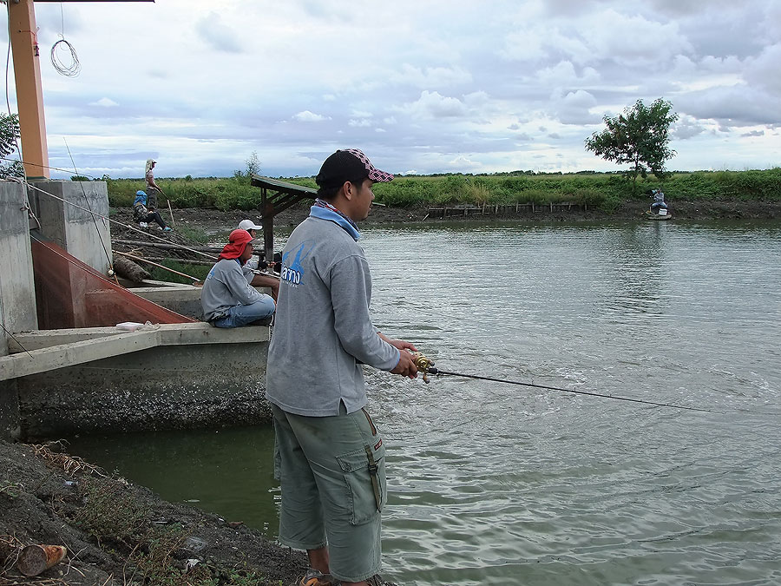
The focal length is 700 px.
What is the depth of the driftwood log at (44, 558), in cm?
295.1
